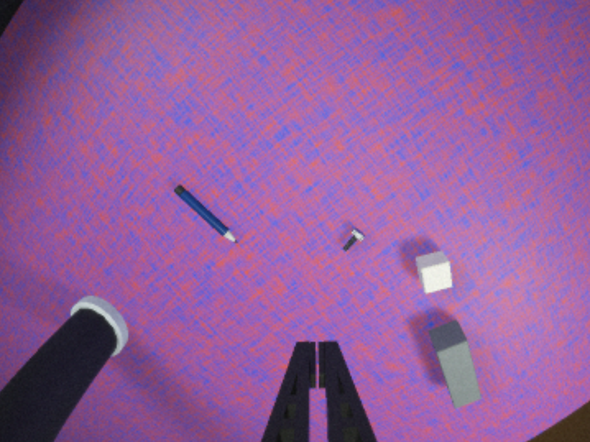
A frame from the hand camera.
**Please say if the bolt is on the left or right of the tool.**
Right.

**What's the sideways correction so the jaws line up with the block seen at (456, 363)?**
Right 16.2cm.

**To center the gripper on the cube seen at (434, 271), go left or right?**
Right.

